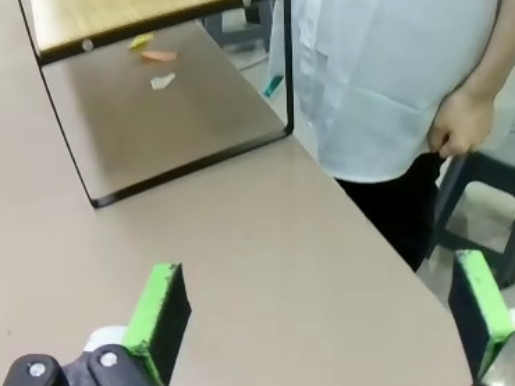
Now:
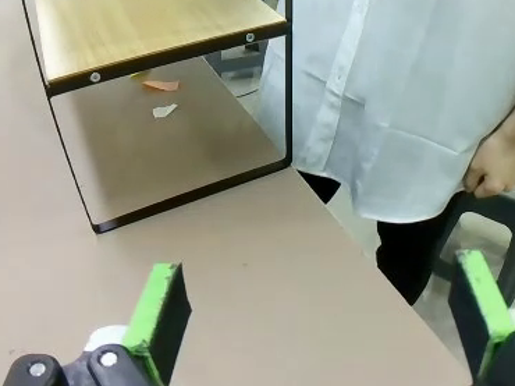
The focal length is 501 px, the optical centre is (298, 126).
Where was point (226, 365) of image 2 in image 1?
[229, 343]
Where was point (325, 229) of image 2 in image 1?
[329, 198]
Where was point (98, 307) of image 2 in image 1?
[96, 285]
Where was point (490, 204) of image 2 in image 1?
[495, 172]
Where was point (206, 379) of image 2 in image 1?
[209, 358]
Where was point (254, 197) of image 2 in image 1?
[255, 167]
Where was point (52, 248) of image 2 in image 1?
[48, 226]
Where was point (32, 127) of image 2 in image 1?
[28, 103]
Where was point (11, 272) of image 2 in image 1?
[7, 251]
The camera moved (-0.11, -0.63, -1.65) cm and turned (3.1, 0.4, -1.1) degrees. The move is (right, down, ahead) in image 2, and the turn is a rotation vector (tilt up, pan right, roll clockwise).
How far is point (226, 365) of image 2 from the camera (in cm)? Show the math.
Same point in image 1: (229, 343)
Lens distortion: too large to triangulate
Depth by eye ≈ 34.0 cm
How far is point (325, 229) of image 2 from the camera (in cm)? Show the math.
Same point in image 1: (329, 198)
Lens distortion: small
With the camera's turn undone = (329, 198) rotated by (-3.1, -0.4, 1.1) degrees = (324, 226)
Parallax in y = 226 − 229 = -3 px, too small to triangulate
Depth by eye ≈ 45.5 cm
